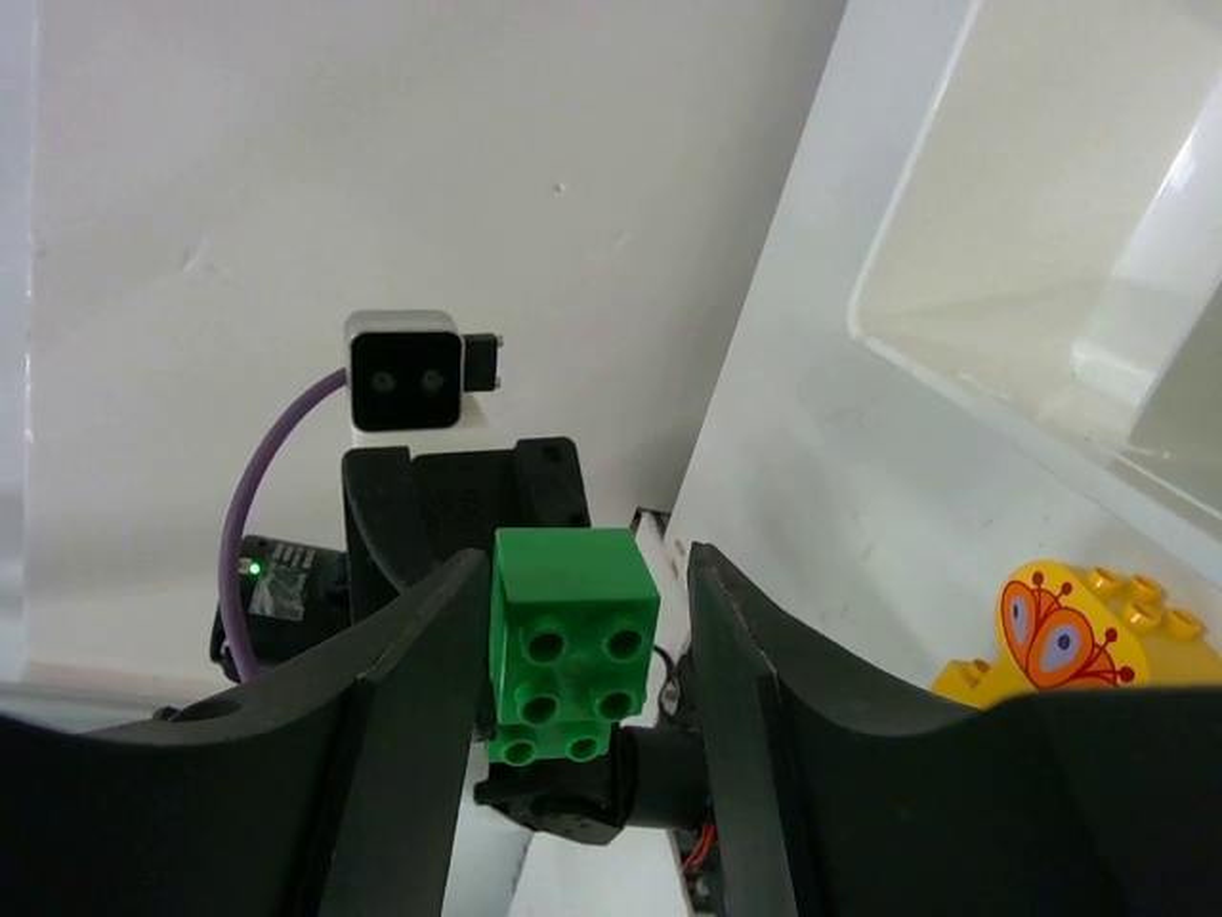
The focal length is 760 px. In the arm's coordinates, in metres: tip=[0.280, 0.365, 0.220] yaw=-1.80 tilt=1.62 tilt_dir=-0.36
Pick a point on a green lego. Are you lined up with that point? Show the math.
Green lego: at (575, 593)
Going straight down, the gripper lands at: (654, 576)
Gap right in the picture ≈ -0.003 m
Gap up in the picture ≈ -0.007 m
Picture right, in the arm's axes = (cos(yaw), sin(yaw)) = (cos(-1.80), sin(-1.80)) = (-0.227, -0.974)
Picture up, in the arm's axes = (-sin(yaw), cos(yaw)) = (0.974, -0.227)
Move = gap right × picture right + gap up × picture up = -0.003 × (-0.227, -0.974) + (-0.007) × (0.974, -0.227) = (-0.006, 0.005) m
New position = tip + move = (0.280, 0.365) + (-0.006, 0.005) = (0.274, 0.370) m
Length of the move = √((-0.006)² + 0.005²) = 0.008 m
Lined up (within 0.02 m)? 0.008 < 0.02, so yes
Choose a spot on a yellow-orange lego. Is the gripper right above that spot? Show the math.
Yellow-orange lego: at (1075, 629)
Going straight down, the gripper lands at: (654, 576)
Gap right in the picture ≈ -0.021 m, ignoring height (the point only appears right of the landing spot because of the viewpoint)
Gap up in the picture ≈ 0.036 m, ignoring height (the point only appears below the landing spot because of the viewpoint)
Picture right, in the arm's axes = (cos(yaw), sin(yaw)) = (cos(-1.80), sin(-1.80)) = (-0.227, -0.974)
Picture up, in the arm's axes = (-sin(yaw), cos(yaw)) = (0.974, -0.227)
Move = gap right × picture right + gap up × picture up = -0.021 × (-0.227, -0.974) + 0.036 × (0.974, -0.227) = (0.040, 0.012) m
New position = tip + move = (0.280, 0.365) + (0.040, 0.012) = (0.320, 0.377) m
Length of the move = √(0.040² + 0.012²) = 0.042 m
Lined up (within 0.02 m)? 0.042 ≥ 0.02, so no
